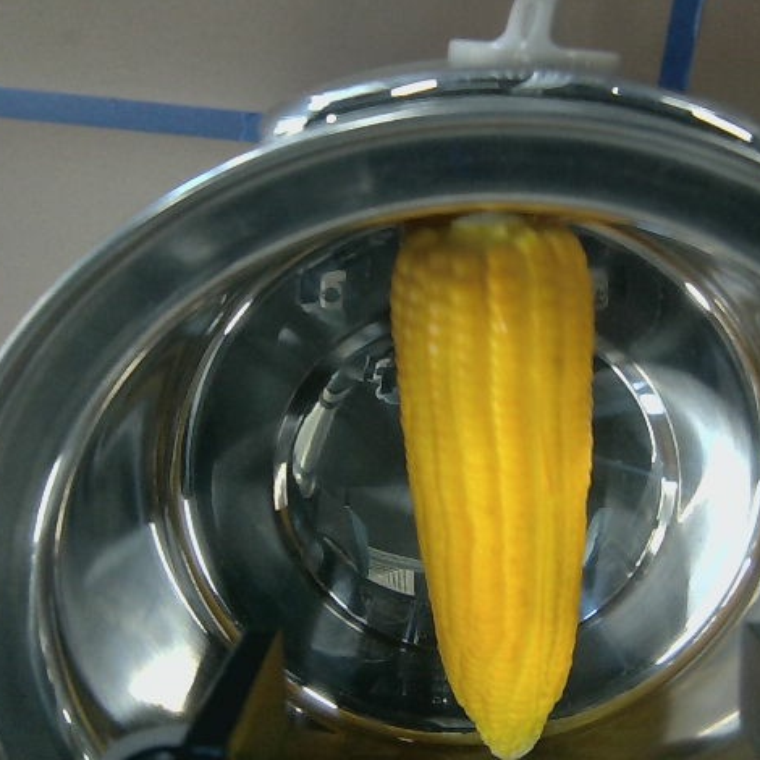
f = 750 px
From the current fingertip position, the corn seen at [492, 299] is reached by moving 0 cm left, 7 cm up and 2 cm forward.
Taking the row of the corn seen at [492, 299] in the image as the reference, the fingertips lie below it.
